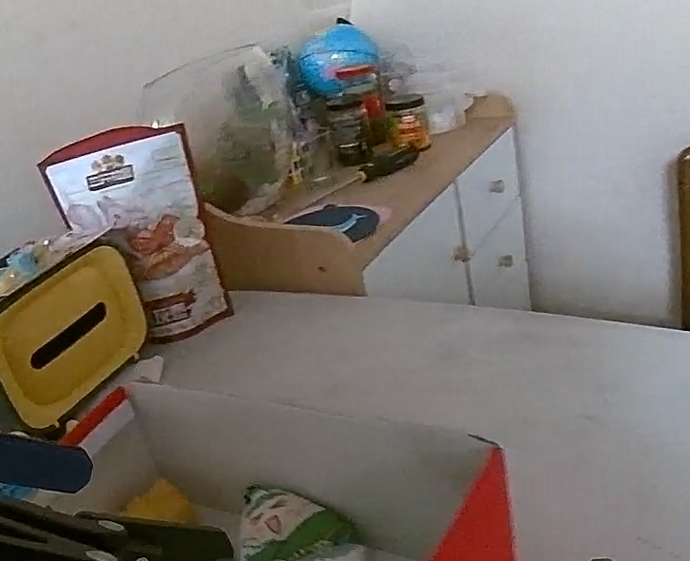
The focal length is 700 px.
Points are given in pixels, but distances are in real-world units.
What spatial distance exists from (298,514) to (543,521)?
159 millimetres

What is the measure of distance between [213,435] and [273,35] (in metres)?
0.921

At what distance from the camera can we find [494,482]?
13.51 inches

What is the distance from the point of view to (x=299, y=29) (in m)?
1.282

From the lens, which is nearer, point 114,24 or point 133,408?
point 133,408

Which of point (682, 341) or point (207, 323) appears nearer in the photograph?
point (682, 341)

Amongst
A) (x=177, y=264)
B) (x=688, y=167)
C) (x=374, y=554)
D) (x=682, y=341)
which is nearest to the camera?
(x=374, y=554)

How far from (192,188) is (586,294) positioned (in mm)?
880

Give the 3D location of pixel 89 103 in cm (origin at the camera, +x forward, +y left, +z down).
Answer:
(90.4, 34.0, -24.6)

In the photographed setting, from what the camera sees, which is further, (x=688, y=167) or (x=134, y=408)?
(x=688, y=167)

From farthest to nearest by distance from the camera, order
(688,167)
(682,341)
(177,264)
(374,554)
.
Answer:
1. (688,167)
2. (177,264)
3. (682,341)
4. (374,554)

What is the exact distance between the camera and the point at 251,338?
29.53 inches

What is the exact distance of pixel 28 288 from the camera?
62.4cm

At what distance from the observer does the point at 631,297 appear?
4.255 ft

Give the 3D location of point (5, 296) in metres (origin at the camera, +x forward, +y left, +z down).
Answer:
(0.609, 0.311, 0.003)

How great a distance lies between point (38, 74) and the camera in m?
0.827

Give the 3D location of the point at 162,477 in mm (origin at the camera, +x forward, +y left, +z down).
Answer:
(523, 141, 146)

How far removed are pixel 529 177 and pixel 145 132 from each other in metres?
0.799

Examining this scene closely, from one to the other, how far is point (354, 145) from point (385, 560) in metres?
0.791

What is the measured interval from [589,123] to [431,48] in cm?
31.6

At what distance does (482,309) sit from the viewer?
0.698 m

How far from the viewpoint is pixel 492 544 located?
34.9 cm

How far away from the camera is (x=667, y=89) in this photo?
3.593 feet
